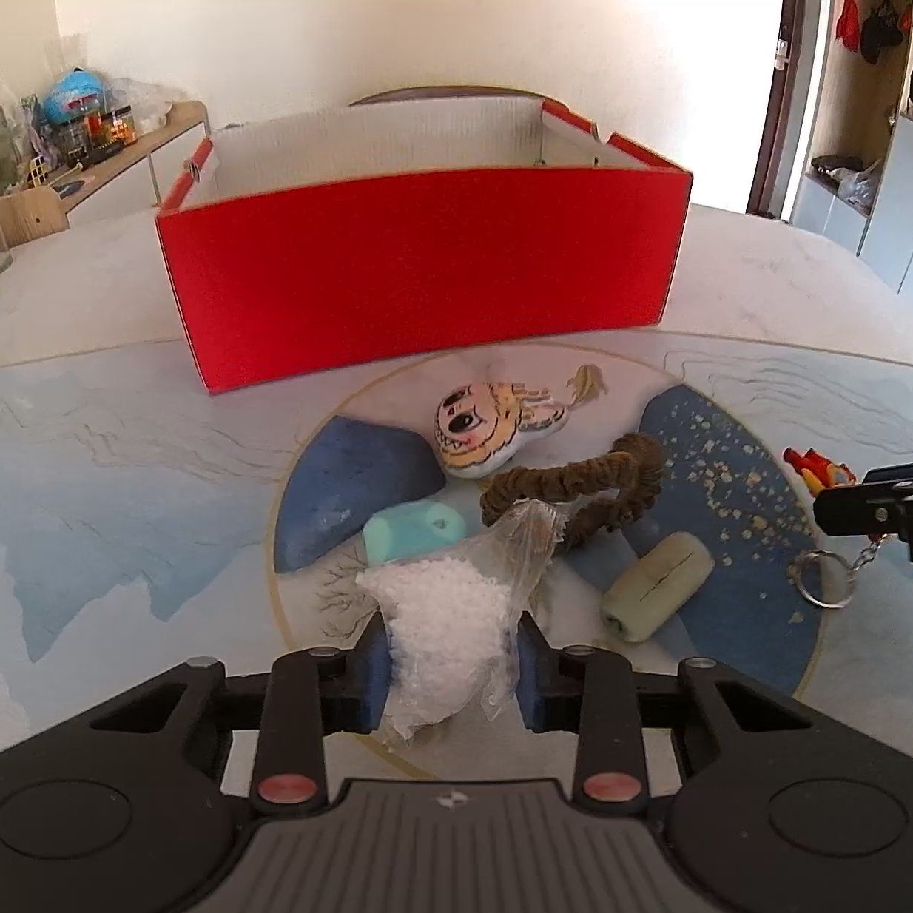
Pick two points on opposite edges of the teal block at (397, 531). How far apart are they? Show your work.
True size ≈ 3.7 cm
Endpoints: (363, 540), (462, 517)
Size in the image = √((462 - 363)² + (540 - 517)²) = 102 px
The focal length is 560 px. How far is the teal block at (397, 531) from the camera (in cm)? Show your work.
Distance = focal length × true size / size in the image = 560 × 3.7 / 102 = 20.3 cm
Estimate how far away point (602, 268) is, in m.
0.285
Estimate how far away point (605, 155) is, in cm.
31.8
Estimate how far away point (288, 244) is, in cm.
23.0
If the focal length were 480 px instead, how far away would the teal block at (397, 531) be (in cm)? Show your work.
Distance = focal length × true size / size in the image = 480 × 3.7 / 102 = 17.4 cm
